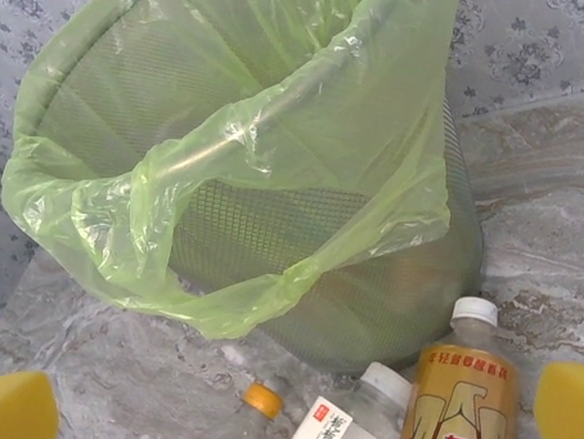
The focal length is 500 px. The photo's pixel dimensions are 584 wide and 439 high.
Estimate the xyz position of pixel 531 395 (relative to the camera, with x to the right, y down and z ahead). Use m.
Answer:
(0.165, 0.121, 0.348)

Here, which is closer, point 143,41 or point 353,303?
point 353,303

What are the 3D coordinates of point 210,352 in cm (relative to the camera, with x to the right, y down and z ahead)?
(-8.2, 13.2, 50.5)

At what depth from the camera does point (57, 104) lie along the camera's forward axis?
33.7 centimetres

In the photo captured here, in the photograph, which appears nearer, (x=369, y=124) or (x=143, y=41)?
(x=369, y=124)

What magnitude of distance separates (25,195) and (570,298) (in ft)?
1.205

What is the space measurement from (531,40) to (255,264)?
0.382 meters

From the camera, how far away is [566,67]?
47.9 centimetres

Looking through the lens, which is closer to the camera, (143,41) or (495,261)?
(143,41)

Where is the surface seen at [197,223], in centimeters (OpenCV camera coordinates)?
(-3.9, 0.1, 20.6)

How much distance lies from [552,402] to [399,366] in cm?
31.8

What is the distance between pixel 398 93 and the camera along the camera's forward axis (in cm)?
21.5

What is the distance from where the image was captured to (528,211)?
431 millimetres

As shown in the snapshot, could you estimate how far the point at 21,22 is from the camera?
55.7cm

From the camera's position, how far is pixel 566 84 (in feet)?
1.618

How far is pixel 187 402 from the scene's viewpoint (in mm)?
482

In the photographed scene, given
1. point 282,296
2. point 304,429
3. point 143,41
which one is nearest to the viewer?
point 282,296

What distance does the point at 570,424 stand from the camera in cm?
8.4

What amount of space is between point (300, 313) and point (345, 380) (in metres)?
0.124

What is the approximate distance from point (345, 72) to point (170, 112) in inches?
10.09

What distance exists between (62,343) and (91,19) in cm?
42.2

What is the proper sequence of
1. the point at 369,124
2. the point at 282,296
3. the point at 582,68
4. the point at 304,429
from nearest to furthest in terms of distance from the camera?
the point at 369,124 < the point at 282,296 < the point at 304,429 < the point at 582,68

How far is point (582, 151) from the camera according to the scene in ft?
1.441
